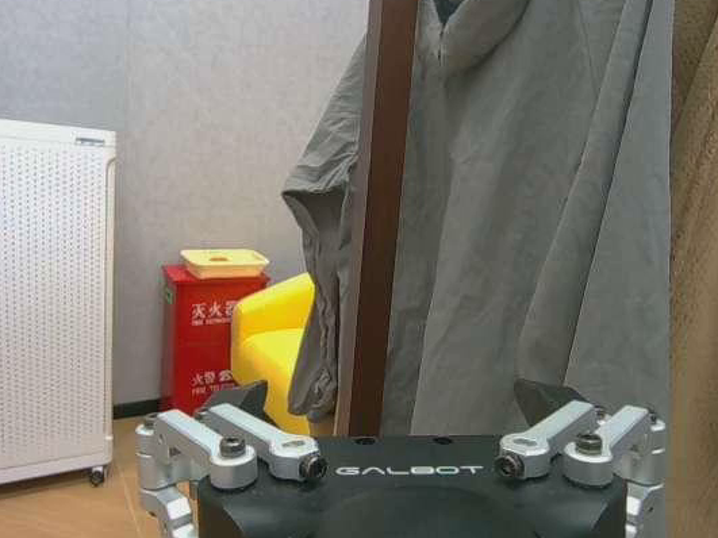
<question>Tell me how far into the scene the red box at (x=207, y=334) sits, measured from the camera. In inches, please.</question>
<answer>74.2in</answer>
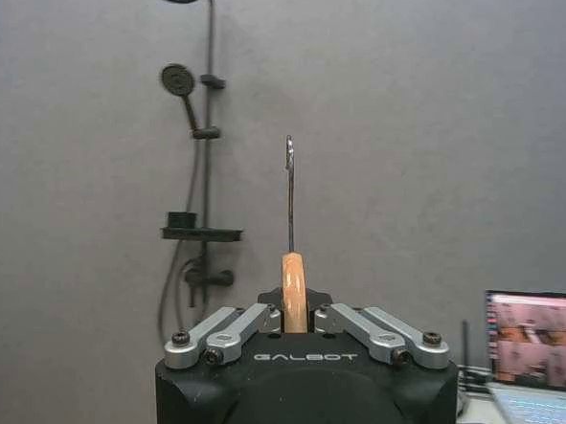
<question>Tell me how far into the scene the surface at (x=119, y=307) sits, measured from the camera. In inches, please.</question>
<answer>60.6in</answer>
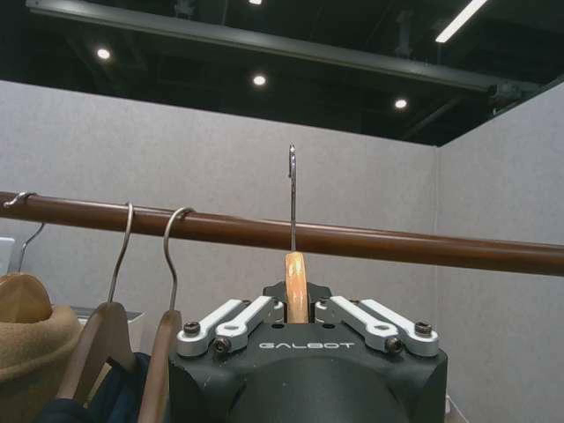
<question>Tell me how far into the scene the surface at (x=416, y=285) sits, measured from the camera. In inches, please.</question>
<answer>62.5in</answer>
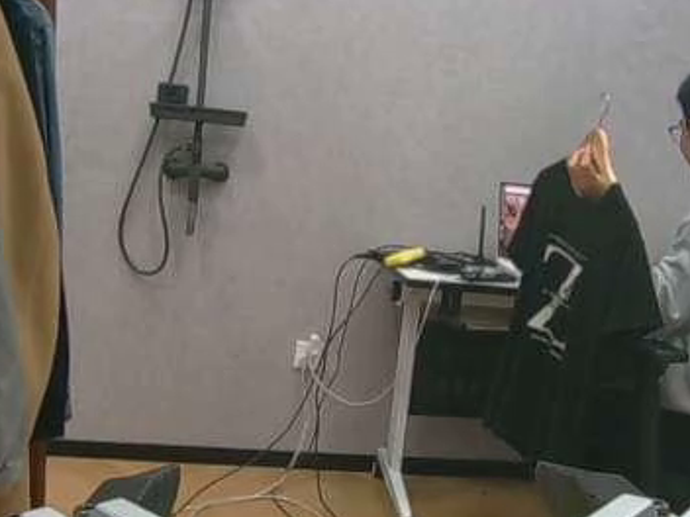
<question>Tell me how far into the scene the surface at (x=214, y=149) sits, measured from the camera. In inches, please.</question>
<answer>93.6in</answer>
